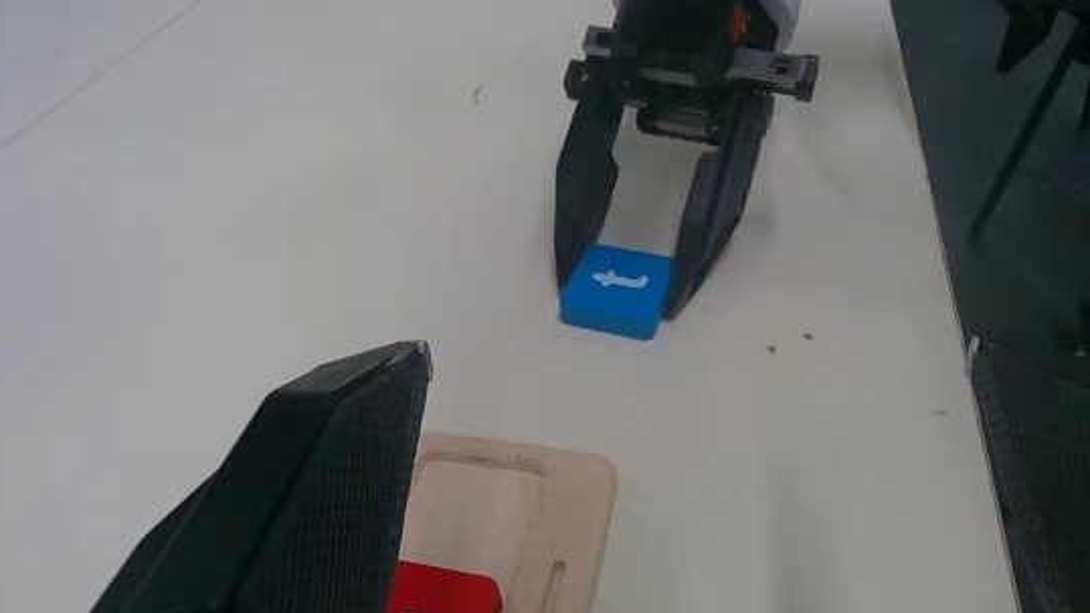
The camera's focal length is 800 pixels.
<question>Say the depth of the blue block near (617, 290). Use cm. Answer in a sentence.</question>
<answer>The scene depth at the blue block near (617, 290) is 24.8 centimetres.</answer>
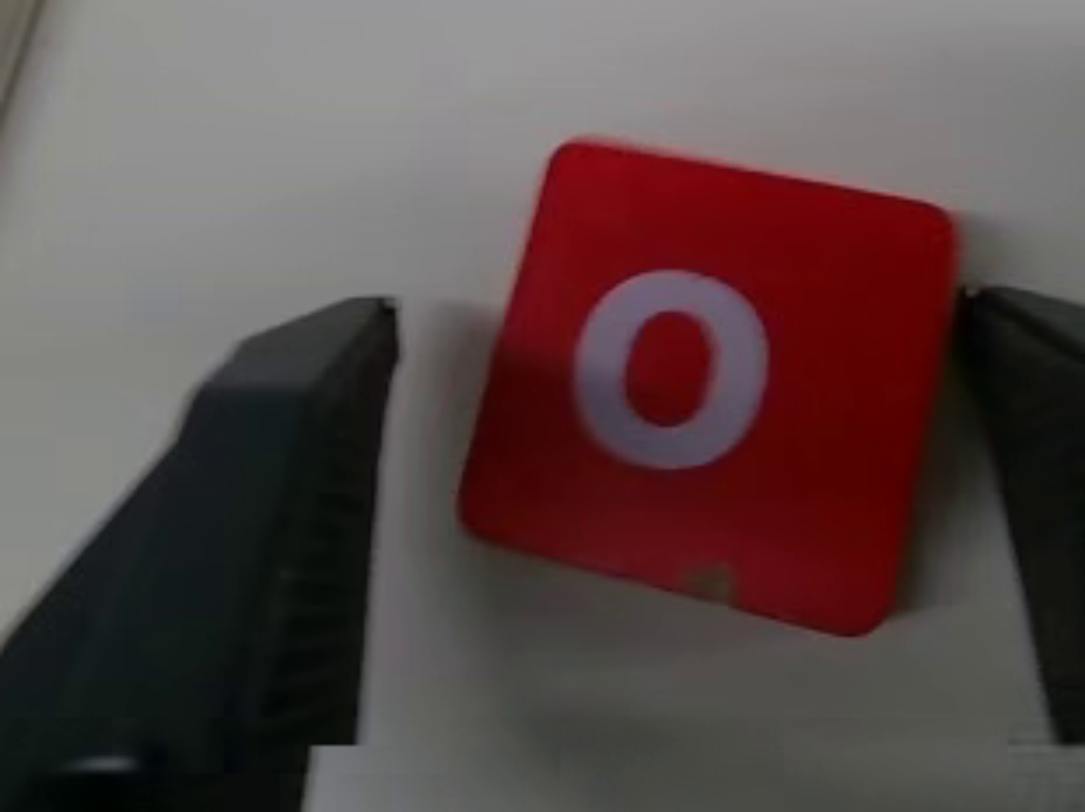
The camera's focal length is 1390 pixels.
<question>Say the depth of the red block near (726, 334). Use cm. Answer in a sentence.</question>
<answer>The scene depth at the red block near (726, 334) is 10.3 centimetres.</answer>
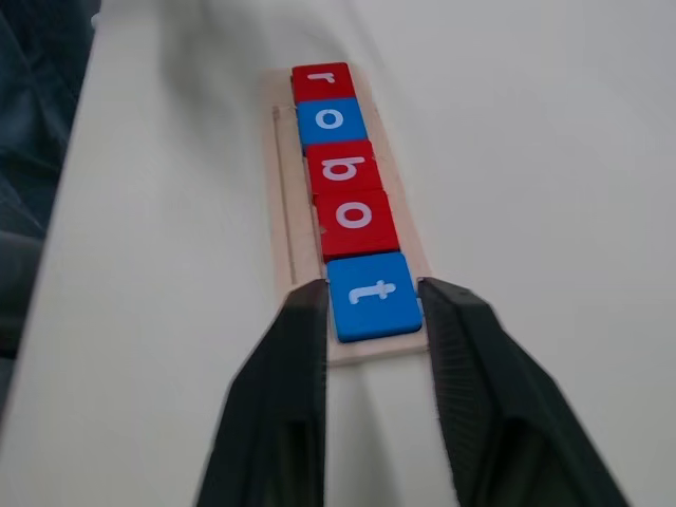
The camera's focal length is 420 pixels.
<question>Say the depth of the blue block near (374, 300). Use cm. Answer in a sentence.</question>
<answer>The scene depth at the blue block near (374, 300) is 15.9 centimetres.</answer>
